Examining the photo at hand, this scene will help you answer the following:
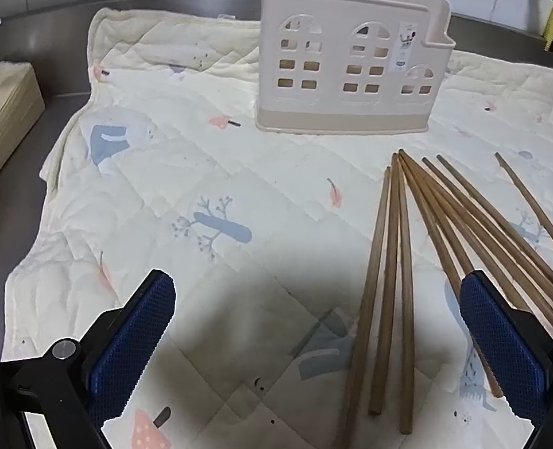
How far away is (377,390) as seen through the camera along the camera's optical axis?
0.180 metres

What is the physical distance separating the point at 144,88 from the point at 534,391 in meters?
0.409

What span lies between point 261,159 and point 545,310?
269 mm

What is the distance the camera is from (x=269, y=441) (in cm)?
16.0

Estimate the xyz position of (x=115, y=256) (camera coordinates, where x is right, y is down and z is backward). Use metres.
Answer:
(-0.114, 0.025, -0.231)

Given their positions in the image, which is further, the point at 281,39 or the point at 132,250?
the point at 281,39

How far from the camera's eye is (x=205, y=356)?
0.192m

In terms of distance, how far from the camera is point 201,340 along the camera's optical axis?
19.8cm

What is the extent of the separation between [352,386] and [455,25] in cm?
43.7

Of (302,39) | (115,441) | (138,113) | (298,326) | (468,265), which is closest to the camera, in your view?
(115,441)

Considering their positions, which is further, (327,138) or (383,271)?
(327,138)

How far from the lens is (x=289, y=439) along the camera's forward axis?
0.161 metres

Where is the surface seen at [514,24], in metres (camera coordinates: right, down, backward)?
(0.355, -0.293, -0.378)

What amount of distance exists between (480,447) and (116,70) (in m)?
0.474

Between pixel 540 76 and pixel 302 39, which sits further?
pixel 540 76

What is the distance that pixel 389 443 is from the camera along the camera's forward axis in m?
0.158

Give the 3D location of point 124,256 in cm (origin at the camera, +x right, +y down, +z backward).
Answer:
(-10.6, 2.5, -23.1)

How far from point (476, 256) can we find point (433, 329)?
7.9cm

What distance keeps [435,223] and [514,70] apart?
350 millimetres

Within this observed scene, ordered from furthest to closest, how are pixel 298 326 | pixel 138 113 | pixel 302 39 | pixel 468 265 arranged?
pixel 138 113 → pixel 302 39 → pixel 468 265 → pixel 298 326

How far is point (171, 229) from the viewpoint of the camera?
0.251 meters

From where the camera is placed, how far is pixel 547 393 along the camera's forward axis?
0.054 meters

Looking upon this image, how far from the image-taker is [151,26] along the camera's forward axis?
32.6cm
